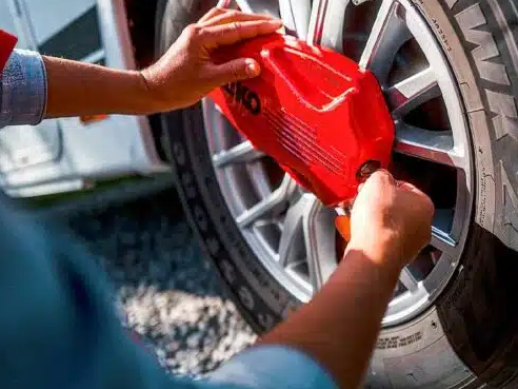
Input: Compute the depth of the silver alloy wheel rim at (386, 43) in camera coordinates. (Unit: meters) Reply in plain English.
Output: 1.2 m or so.
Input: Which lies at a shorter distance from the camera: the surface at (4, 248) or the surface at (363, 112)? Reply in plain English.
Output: The surface at (4, 248) is nearer.
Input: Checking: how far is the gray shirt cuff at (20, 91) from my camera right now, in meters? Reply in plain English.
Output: It's roughly 1.3 m from the lens.
